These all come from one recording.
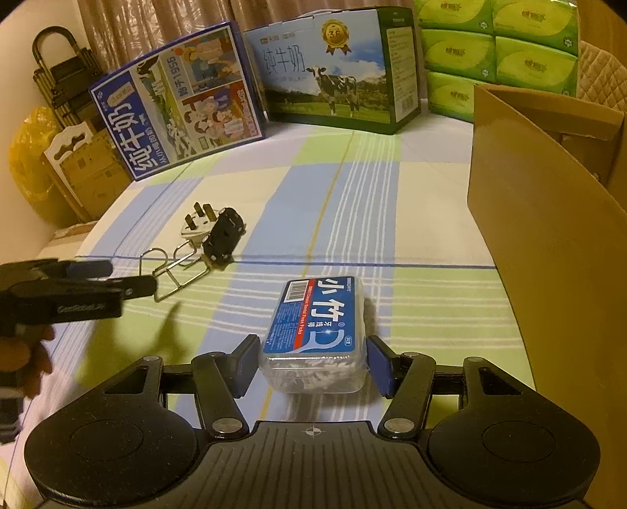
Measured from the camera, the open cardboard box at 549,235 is 12.2cm away.
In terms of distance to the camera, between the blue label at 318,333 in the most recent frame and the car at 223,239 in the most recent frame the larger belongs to the car.
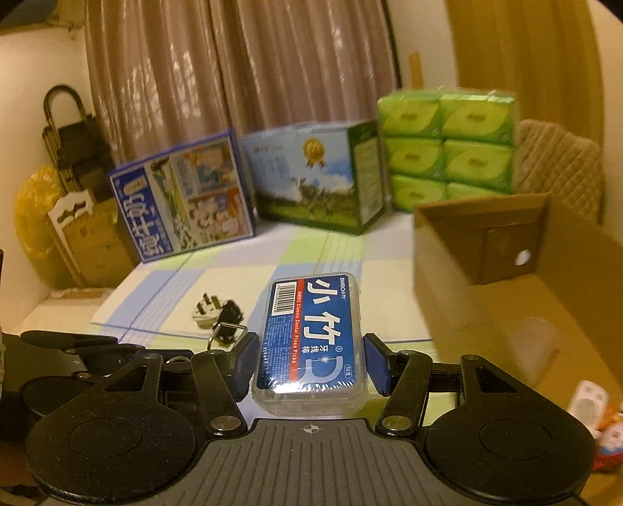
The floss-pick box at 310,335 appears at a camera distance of 13.2cm.
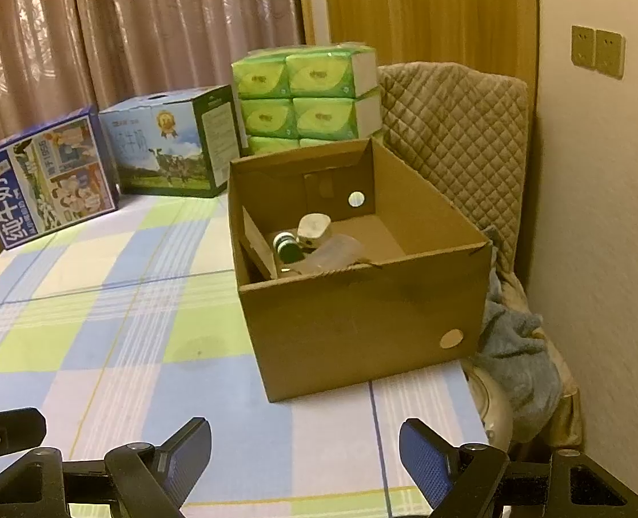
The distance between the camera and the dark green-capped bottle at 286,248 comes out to 57.0cm.
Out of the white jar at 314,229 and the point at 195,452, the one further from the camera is the white jar at 314,229.
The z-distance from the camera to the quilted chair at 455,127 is 89.7cm.
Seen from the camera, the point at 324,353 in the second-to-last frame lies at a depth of 12.3cm.
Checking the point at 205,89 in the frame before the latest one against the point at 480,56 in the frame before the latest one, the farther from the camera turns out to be the point at 205,89 in the frame before the latest one.
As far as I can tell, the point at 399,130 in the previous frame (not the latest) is 49.3cm from the camera.
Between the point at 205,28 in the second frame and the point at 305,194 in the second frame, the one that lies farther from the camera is the point at 205,28 in the second frame.
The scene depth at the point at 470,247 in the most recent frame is 33.5cm.
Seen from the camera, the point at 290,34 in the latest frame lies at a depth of 154.2cm.
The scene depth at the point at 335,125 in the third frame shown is 73.2cm.
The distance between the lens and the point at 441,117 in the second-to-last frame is 41.9cm.
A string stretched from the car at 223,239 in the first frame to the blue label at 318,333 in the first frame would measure 18.5cm.
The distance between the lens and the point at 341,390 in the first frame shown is 13.0cm.
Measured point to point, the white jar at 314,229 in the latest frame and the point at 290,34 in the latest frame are 129.7cm apart.
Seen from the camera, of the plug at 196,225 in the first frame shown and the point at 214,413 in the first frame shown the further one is the plug at 196,225 in the first frame shown.
